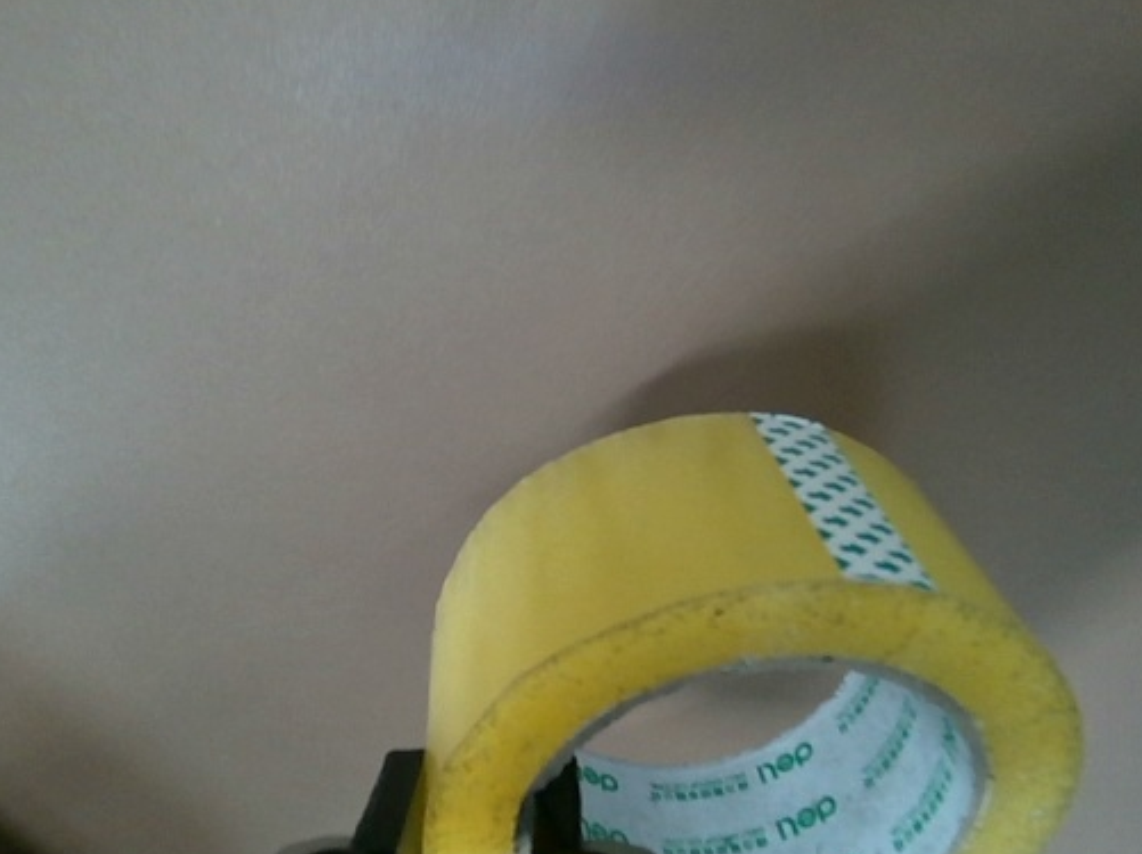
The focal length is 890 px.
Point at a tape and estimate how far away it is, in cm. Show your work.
Position in the image: (687, 549)
Edge pixels: (432, 701), (1058, 674)
Span in the image = √((1058 − 432)² + (701 − 674)²) = 627 px
Actual span ≈ 9.7 cm
Depth = focal length × actual span / span in the image = 890 × 9.7 / 627 = 13.8 cm
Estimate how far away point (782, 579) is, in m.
0.119
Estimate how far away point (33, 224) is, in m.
0.220
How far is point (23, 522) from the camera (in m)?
0.272
